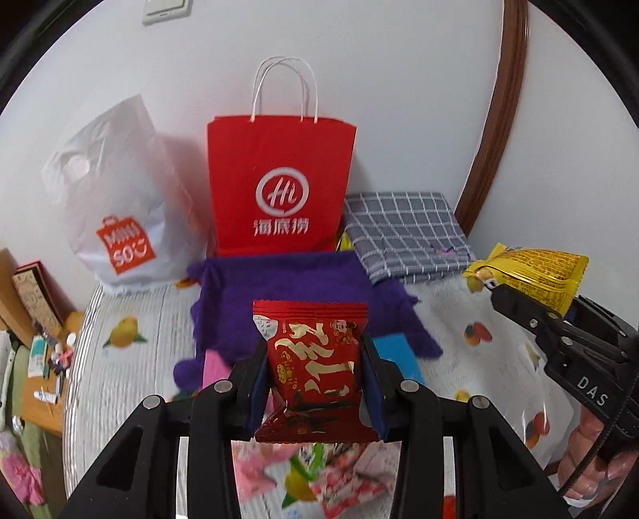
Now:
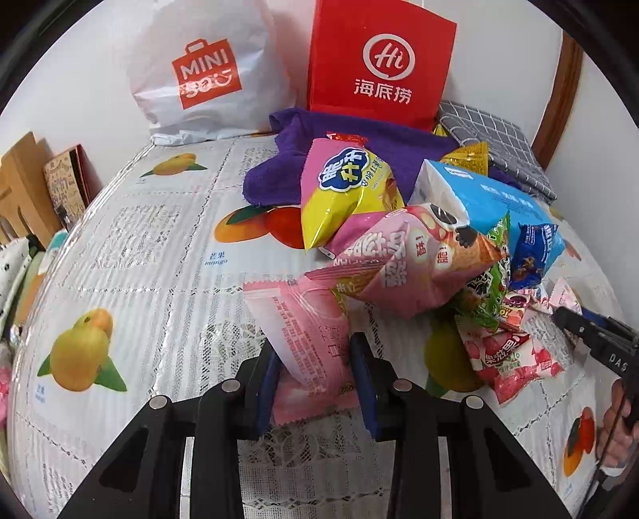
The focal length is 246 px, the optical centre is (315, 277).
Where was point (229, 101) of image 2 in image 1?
[150, 267]
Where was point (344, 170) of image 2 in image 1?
hidden
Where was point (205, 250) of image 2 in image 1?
hidden
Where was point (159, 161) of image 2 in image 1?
[112, 323]
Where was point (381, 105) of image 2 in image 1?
[281, 239]
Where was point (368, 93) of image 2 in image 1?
[267, 232]
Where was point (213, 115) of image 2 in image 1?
[141, 276]
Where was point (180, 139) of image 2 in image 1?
[122, 293]
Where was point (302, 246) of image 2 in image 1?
hidden
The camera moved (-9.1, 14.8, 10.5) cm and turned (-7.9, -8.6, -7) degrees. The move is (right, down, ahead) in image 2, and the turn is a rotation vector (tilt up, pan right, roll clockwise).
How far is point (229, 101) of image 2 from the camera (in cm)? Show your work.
Match in image 1: (150, 267)
Lens distortion: too large to triangulate
Estimated depth ~ 26.1 cm
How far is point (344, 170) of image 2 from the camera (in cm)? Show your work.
Match in image 1: hidden, so can't triangulate
Estimated depth ~ 13.7 cm
